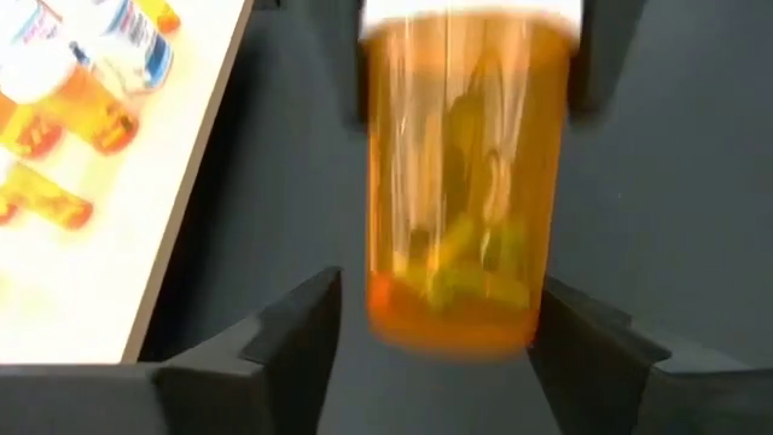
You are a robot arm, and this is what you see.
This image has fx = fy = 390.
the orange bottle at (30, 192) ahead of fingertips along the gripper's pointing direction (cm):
13.0
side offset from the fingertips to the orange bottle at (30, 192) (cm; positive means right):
-22.9
